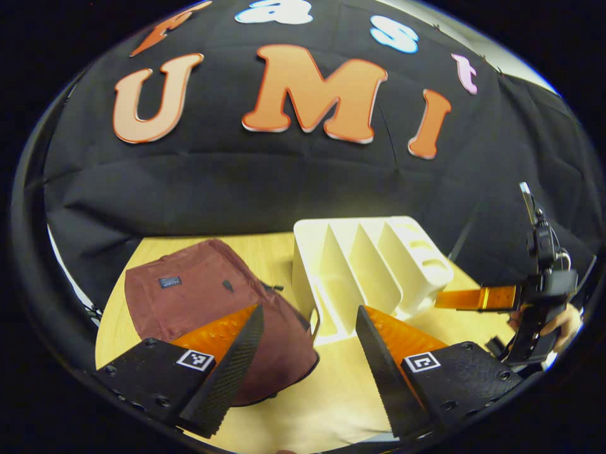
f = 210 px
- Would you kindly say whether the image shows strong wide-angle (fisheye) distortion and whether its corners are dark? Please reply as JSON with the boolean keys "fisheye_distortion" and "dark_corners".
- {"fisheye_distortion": true, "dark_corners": true}
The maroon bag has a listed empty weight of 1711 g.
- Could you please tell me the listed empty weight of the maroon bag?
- 1711 g
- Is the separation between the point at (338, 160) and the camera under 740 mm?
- yep
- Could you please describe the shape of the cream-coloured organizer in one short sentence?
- It is a boxy shape with upright dividers that split it into several open compartments.
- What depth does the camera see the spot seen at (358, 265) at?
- 482 mm
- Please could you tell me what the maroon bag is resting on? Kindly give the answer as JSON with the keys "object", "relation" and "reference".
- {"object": "maroon bag", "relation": "on", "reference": "light wooden table"}
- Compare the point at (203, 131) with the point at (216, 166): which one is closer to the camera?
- the point at (203, 131)
